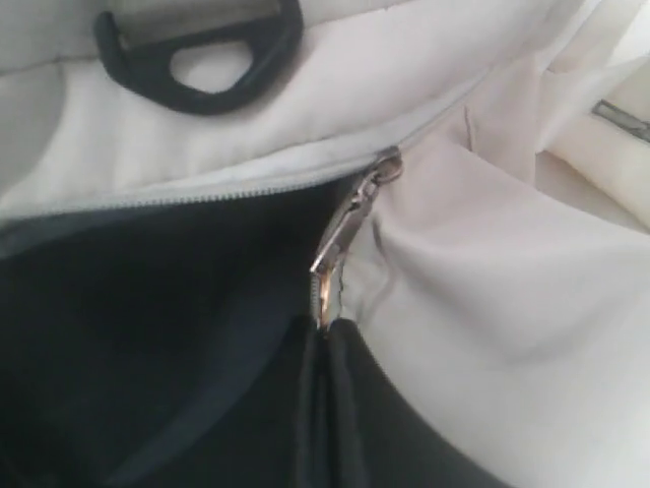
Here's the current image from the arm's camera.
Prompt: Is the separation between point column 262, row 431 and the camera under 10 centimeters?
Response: Yes

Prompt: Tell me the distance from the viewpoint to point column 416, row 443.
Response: 7.0 centimeters

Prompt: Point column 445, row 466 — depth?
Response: 6.5 centimeters

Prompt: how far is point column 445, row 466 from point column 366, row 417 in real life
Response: 1.5 centimeters

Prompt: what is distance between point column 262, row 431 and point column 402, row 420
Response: 2.1 centimeters

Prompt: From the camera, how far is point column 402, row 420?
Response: 7.7 centimeters

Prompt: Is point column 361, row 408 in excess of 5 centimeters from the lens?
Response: Yes

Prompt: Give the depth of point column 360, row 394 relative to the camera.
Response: 8.3 centimeters

